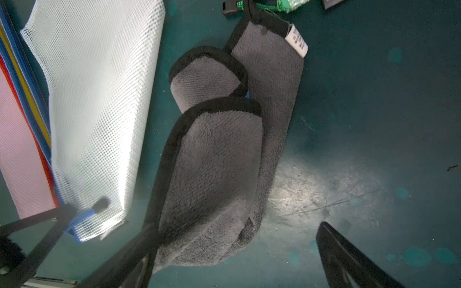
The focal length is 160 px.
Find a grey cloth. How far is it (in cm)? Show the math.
Position in the image: (205, 81)
Opposite edges: (172, 94), (229, 69)
Size in the image = sqrt((229 - 172)^2 + (94 - 69)^2) = 62 px
True size ≈ 5.6 cm
Distance from the camera = focal length * true size / size in the image = 160 * 5.6 / 62 = 14.5 cm
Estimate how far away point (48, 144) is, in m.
0.275
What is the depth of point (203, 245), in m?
0.119
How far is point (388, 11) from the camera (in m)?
0.121
